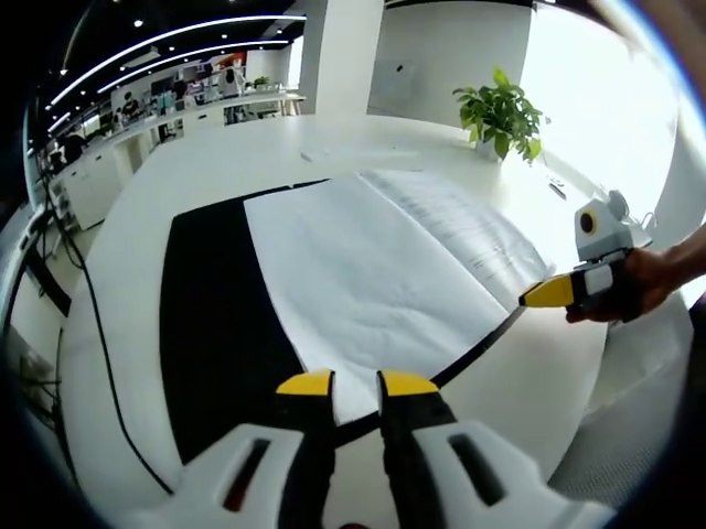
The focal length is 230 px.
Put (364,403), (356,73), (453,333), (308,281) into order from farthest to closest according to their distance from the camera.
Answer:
1. (356,73)
2. (308,281)
3. (453,333)
4. (364,403)

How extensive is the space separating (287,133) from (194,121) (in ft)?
5.717

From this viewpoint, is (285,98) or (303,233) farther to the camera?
(285,98)

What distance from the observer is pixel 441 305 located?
19.3 cm

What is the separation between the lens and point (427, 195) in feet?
1.101

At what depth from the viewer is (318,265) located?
0.217 metres

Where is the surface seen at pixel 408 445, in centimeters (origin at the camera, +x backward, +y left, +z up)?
(-5.2, -1.6, -5.4)

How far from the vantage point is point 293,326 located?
0.553 feet

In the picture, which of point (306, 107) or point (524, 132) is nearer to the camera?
point (524, 132)

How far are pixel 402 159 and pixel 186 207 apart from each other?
0.444 meters

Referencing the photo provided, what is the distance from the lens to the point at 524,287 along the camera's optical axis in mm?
215

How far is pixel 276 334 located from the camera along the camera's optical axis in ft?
0.534

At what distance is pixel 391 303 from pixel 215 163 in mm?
457

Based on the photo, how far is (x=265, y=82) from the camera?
356.9cm

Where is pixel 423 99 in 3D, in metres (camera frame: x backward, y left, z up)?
(-2.363, -0.871, 2.138)

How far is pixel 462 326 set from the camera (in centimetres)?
17.9

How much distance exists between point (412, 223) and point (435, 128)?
105.4cm
